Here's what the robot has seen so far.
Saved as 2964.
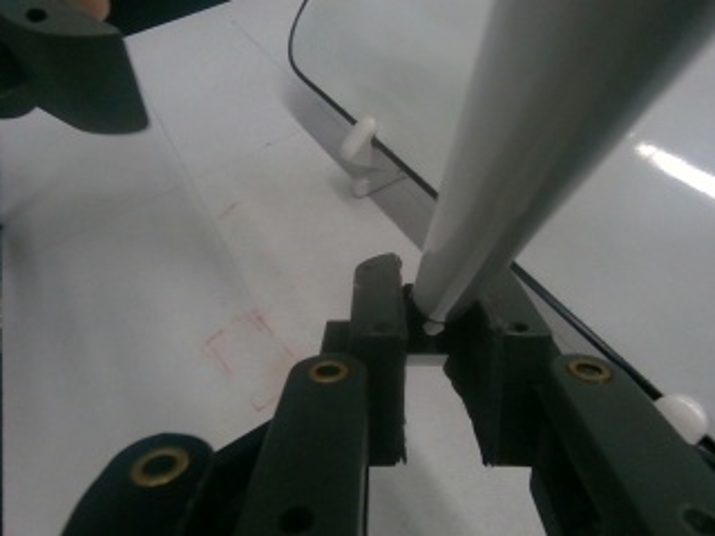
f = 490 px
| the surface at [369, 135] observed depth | 22.6 centimetres |
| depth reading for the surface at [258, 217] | 25.7 centimetres |
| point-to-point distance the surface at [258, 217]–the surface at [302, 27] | 12.3 centimetres |
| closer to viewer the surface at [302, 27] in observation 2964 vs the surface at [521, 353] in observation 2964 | the surface at [521, 353] in observation 2964 |
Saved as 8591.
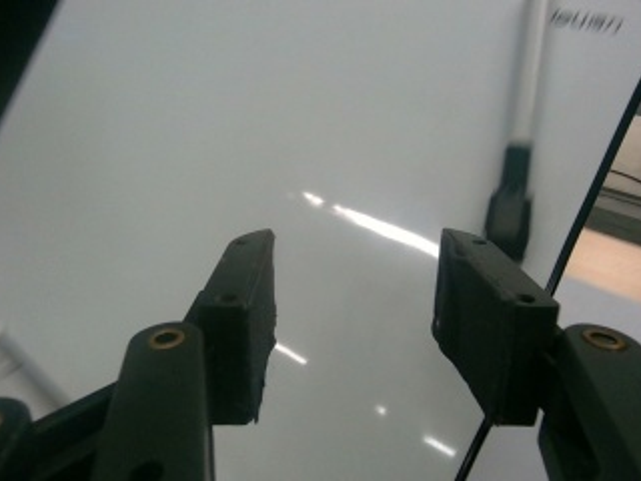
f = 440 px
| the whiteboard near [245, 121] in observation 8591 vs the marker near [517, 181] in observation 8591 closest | the marker |
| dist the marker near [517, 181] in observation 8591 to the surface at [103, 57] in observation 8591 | 28.6 centimetres |
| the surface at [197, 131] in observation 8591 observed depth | 25.2 centimetres |
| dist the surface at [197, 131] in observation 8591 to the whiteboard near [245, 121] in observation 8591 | 3.3 centimetres |
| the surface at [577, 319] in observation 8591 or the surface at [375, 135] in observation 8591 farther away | the surface at [577, 319] in observation 8591 |
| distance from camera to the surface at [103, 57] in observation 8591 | 30.4 centimetres |
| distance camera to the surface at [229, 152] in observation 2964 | 30.0 centimetres |
